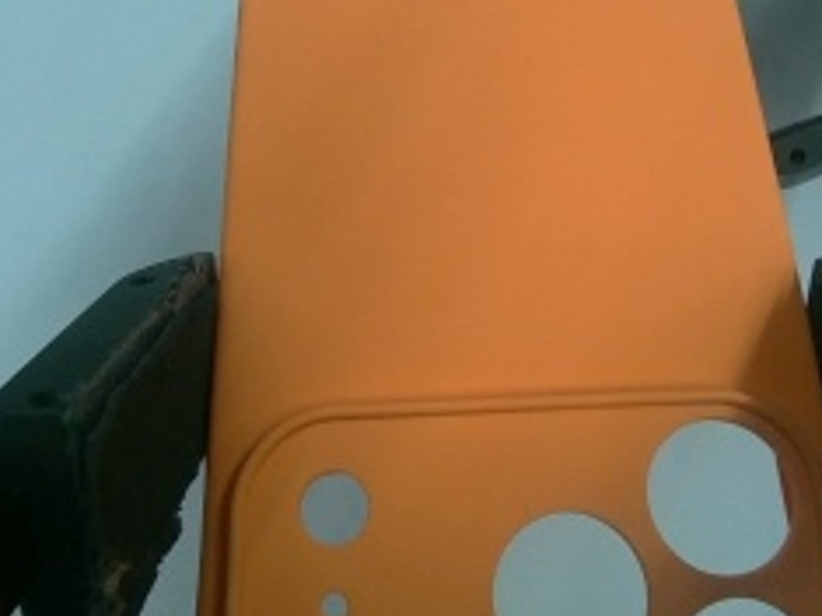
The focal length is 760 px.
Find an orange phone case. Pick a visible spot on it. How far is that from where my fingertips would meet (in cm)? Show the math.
Where the fingertips would meet: pixel (508, 302), depth: about 11.4 cm
Orange phone case: pixel (512, 302), depth: about 8.6 cm
Ahead = object depth - fingertip depth = 8.6 - 11.4 = -2.8 cm
Right of the fingertips: about -0.2 cm
Down from the fingertips: about -0.2 cm
Total distance = sqrt(ahead^2 + right^2 + down^2) = sqrt((-2.8)^2 + (-0.2)^2 + (-0.2)^2) = 2.8 cm
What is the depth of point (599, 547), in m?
0.190
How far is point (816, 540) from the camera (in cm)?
7.8
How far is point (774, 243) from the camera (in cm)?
8.9
